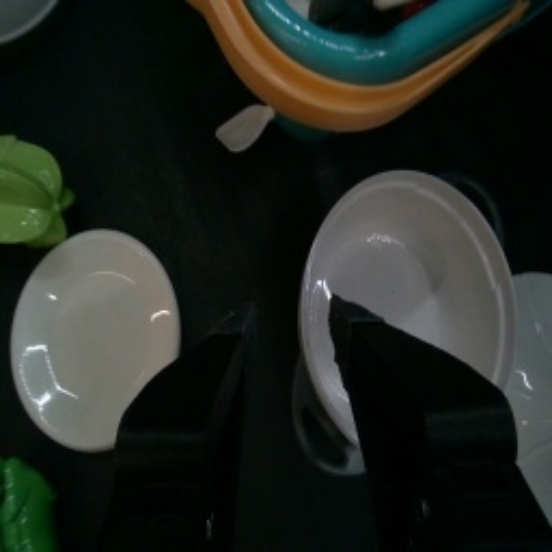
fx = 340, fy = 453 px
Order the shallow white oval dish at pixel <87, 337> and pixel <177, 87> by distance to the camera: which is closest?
That would be the shallow white oval dish at pixel <87, 337>.
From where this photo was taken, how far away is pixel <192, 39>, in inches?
I'd estimate 10.3 inches.
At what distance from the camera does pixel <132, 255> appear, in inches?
Looks like 8.7 inches.
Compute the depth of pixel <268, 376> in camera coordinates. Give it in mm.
That's 226 millimetres.
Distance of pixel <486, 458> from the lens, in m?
Roughly 0.071 metres.
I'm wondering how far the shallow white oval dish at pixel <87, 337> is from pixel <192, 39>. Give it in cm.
Somewhere around 18.3 centimetres.
